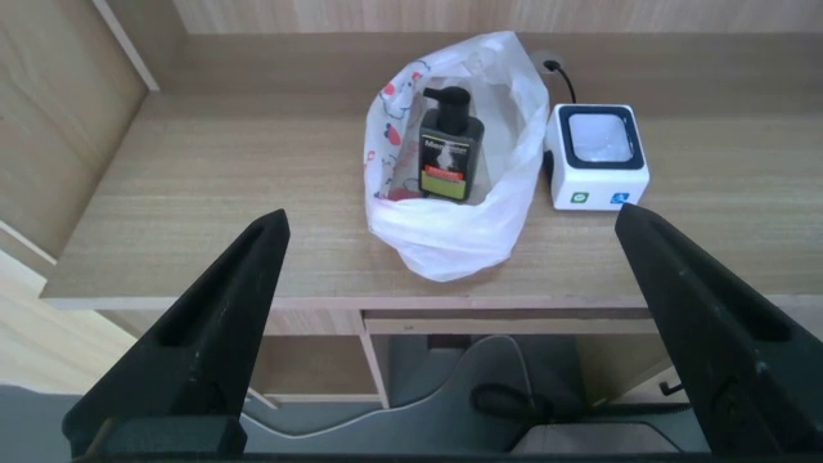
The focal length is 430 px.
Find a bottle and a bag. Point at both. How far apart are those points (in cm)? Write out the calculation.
Bottle: pixel (453, 130), depth ≈ 40.5 cm
Bag: pixel (453, 238), depth ≈ 38.1 cm
Offset in the image plane ≈ 10.3 cm
Depth offset = 40.5 - 38.1 = 2.4 cm
Total distance = sqrt(offset in the image plane^2 + depth offset^2) = sqrt(10.3^2 + 2.4^2) = 10.6 cm
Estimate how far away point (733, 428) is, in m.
0.083
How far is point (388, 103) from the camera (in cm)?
51.0
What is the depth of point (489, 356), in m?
1.077
